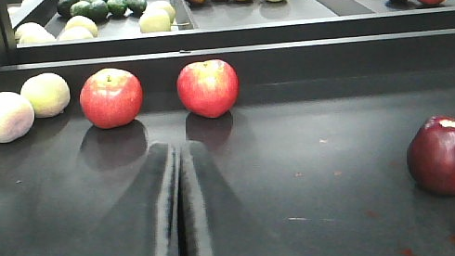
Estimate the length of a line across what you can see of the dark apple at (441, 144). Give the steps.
Actual span ≈ 8.5 cm
Edge pixels: (441, 116), (441, 194)
Apparent span = 194 - 116 = 78 px
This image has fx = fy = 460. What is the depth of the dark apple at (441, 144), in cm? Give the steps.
Depth = focal length × actual span / apparent span = 460 × 8.5 / 78 = 50.1 cm
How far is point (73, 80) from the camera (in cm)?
82.7
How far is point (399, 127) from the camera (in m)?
0.66
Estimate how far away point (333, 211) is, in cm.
50.9
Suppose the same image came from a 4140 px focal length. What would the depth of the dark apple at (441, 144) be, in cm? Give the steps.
Depth = focal length × actual span / apparent span = 4140 × 8.5 / 78 = 451.2 cm
